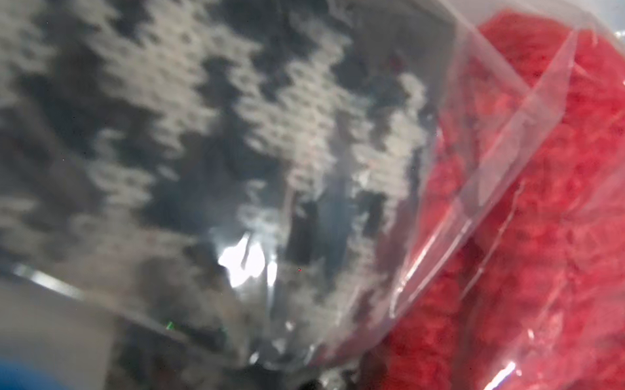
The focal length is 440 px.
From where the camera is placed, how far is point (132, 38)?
5.3 cm

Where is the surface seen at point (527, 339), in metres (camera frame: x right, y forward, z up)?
(0.040, 0.085, -0.025)

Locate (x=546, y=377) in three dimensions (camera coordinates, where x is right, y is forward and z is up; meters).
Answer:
(0.044, 0.086, -0.032)

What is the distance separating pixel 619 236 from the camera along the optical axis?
0.088m

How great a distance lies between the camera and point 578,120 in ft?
0.283

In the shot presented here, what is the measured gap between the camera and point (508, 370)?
0.279ft

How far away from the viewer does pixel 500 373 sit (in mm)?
85

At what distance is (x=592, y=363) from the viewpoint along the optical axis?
8.7 cm

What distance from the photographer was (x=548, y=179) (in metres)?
0.085

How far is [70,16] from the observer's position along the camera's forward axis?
51 mm

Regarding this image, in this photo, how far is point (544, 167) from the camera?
0.085m

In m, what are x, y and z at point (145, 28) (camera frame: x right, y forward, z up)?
(-0.021, 0.054, 0.020)
